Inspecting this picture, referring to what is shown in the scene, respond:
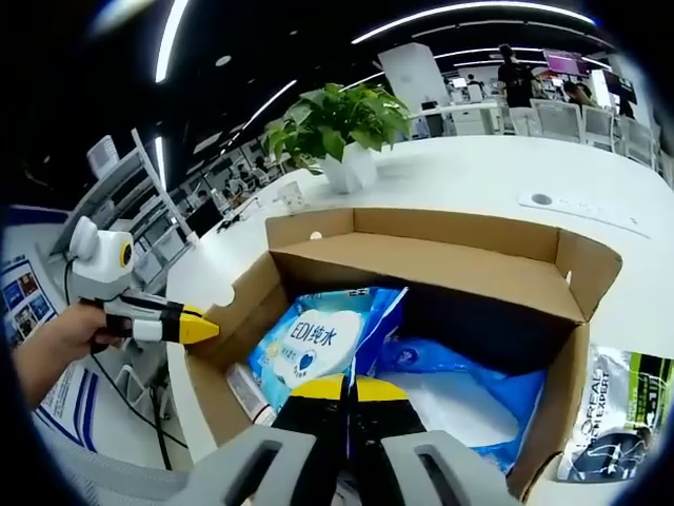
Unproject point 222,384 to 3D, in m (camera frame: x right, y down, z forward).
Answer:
(-0.130, 0.119, 0.184)

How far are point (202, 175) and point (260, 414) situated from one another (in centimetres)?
667.2

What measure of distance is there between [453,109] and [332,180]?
2.773 meters

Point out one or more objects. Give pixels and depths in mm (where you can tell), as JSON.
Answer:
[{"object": "box", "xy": [421, 253]}, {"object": "wipes pack", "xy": [321, 339], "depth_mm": 150}, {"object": "table", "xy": [495, 169], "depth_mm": 389}]

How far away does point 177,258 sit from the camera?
1458 millimetres

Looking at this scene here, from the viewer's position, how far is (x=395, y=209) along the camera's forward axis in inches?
11.41

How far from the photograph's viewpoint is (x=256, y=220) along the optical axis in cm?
79.3

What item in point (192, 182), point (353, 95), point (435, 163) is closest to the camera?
point (353, 95)

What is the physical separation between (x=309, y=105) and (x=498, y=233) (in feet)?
1.432

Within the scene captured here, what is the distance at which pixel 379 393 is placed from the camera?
0.276 feet

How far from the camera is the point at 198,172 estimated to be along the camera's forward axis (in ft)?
15.420

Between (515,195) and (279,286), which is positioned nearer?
(279,286)

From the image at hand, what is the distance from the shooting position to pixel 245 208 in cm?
103.5

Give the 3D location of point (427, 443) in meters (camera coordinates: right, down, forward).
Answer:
(0.024, 0.052, 0.049)

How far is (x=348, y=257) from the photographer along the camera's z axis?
0.191m

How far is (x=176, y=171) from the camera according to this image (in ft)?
13.657

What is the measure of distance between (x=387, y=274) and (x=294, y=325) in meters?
0.098

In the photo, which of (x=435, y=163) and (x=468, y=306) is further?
(x=435, y=163)
